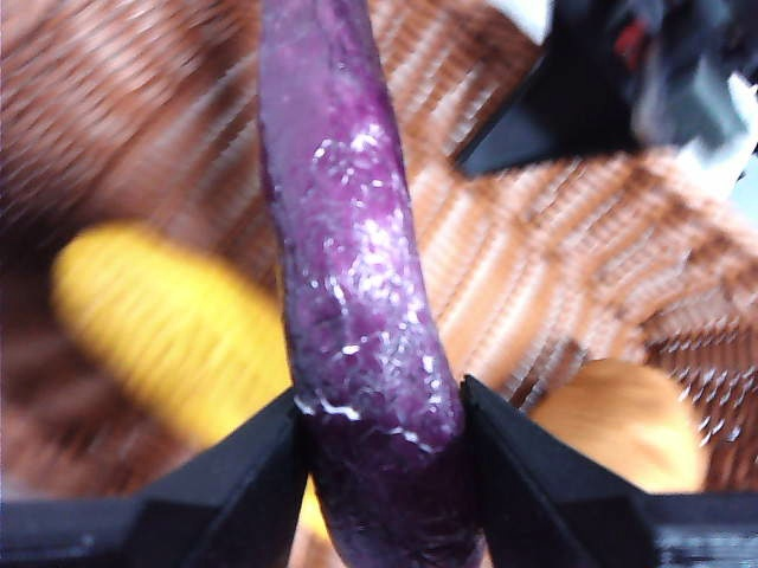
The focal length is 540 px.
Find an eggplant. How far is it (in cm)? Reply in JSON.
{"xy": [374, 383], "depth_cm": 10.2}
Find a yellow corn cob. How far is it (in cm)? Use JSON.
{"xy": [130, 302], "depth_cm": 19.4}
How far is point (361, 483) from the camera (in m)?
0.106
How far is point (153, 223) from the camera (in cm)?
21.7
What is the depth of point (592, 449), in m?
0.208
